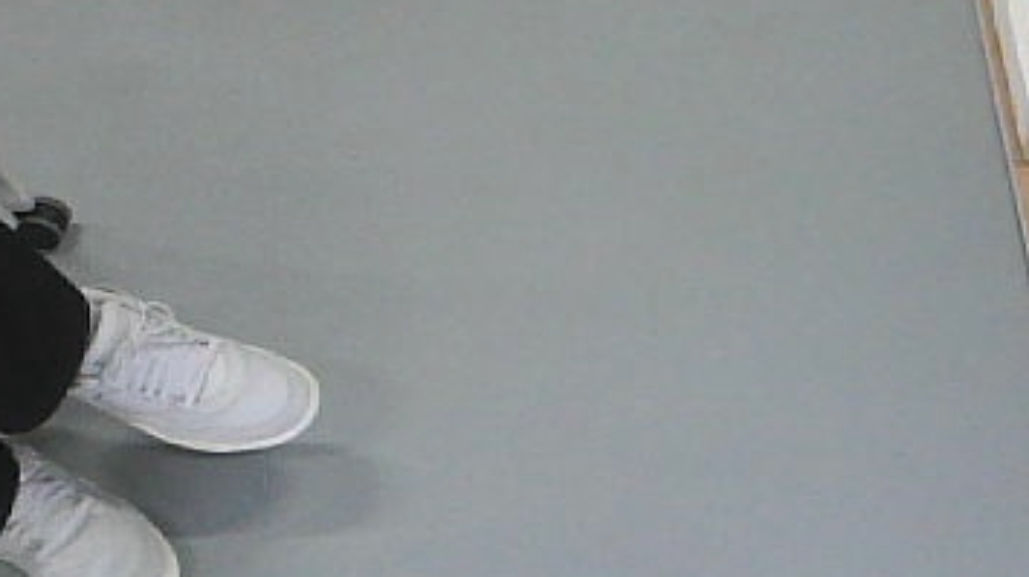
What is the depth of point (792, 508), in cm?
144.9
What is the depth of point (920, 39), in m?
1.884
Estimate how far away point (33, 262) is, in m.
1.251
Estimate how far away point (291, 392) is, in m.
1.374
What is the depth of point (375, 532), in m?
1.428
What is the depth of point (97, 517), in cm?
138.1
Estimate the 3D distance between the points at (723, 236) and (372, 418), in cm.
45.2
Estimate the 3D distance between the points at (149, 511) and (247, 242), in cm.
36.5
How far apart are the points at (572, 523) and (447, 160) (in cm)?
52.7
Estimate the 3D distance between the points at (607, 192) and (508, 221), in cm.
12.7
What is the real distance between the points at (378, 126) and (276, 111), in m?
0.139
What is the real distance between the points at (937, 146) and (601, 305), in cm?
46.8
